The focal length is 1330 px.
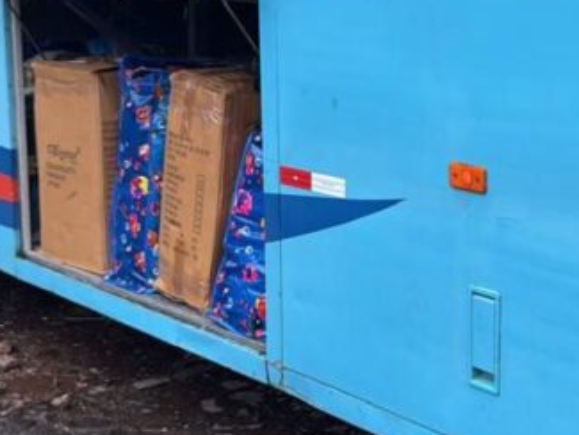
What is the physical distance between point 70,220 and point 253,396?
3.14 feet

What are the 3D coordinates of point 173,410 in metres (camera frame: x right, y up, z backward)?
(-0.41, -0.71, -5.08)

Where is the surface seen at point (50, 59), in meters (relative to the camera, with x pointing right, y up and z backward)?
(-0.91, 0.61, -5.25)

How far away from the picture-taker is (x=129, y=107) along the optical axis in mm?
4834

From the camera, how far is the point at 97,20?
5.39 meters

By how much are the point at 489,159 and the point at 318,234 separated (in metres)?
0.78

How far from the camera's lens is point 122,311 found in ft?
16.0

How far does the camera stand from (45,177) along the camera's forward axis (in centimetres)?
529

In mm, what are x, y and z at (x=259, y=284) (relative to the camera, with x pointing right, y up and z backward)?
(-89, -208, -4280)

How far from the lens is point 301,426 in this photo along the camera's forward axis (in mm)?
4830

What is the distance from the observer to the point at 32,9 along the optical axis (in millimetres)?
5357

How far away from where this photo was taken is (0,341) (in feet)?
19.9

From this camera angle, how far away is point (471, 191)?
10.7ft

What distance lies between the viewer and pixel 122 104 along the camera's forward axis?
4917mm
